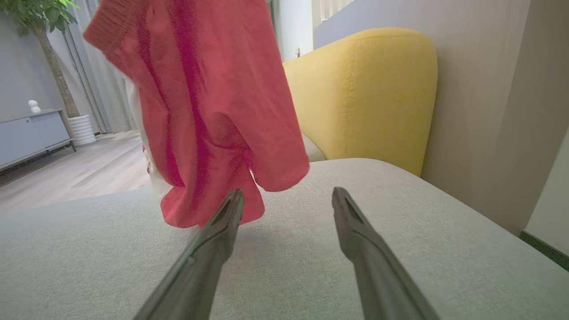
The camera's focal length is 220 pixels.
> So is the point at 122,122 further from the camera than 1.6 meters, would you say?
yes
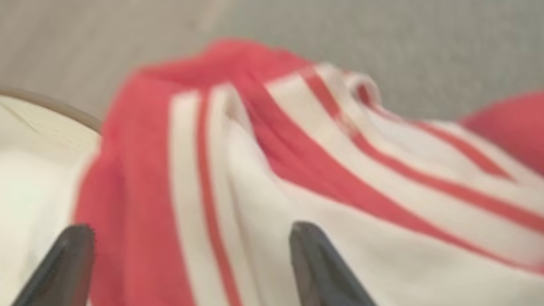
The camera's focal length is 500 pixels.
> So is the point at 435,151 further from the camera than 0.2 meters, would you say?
no
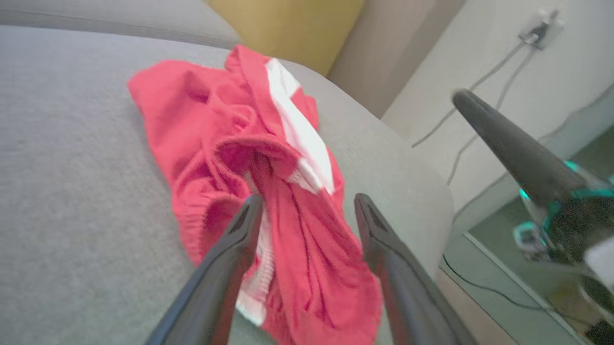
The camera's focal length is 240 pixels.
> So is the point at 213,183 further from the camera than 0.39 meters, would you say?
no
